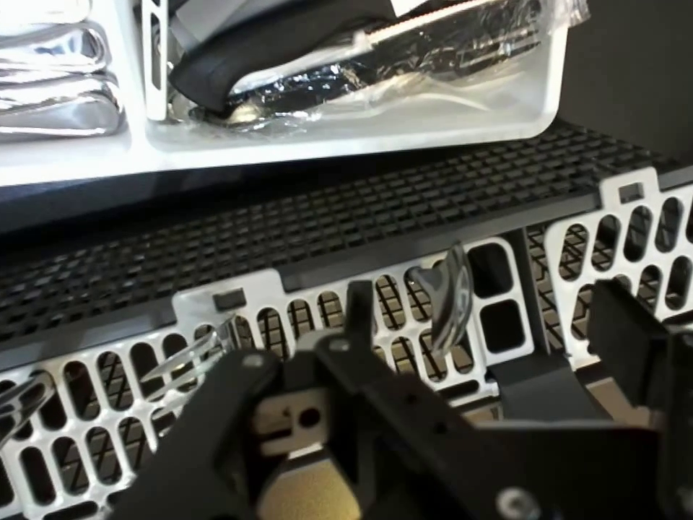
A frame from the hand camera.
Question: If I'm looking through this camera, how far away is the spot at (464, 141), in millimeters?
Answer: 293 millimeters

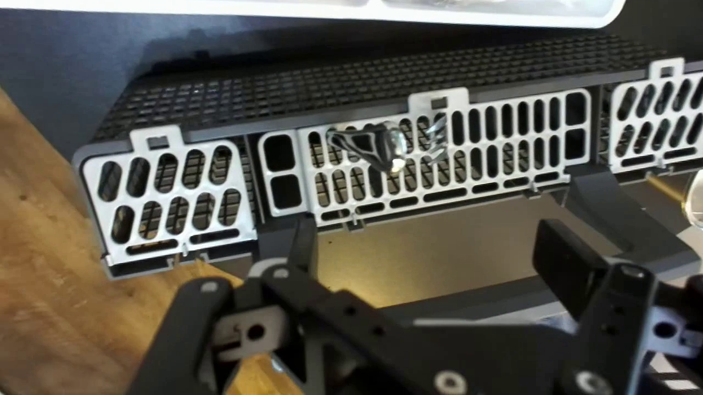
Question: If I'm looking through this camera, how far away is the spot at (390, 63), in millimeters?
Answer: 345 millimeters

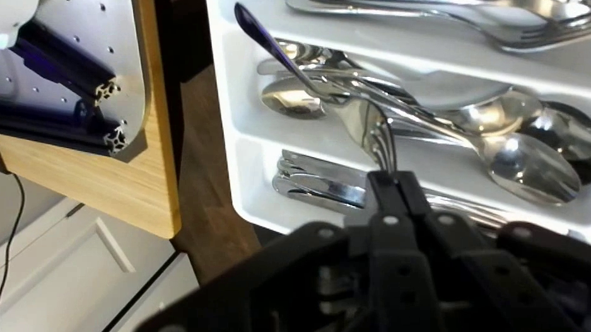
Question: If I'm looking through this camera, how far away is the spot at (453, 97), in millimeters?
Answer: 310 millimeters

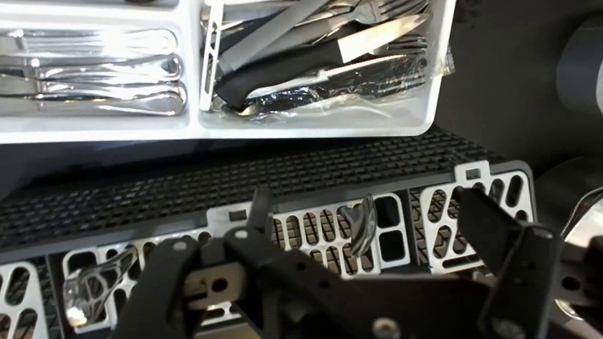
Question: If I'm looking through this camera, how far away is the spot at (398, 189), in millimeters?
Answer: 259 millimeters

